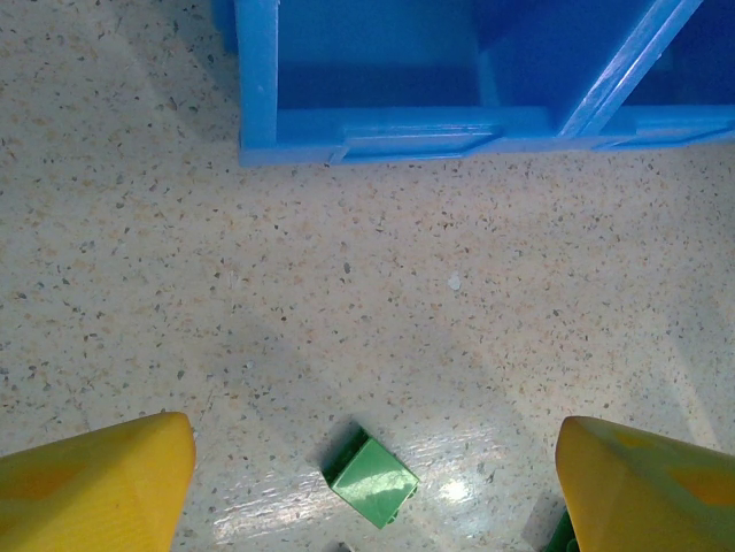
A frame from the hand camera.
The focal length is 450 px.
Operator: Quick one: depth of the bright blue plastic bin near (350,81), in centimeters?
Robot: ~22.9 cm
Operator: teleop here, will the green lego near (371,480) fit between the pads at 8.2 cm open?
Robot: Yes
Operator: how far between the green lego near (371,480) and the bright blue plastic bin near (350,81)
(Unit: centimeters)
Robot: ~20.3 cm
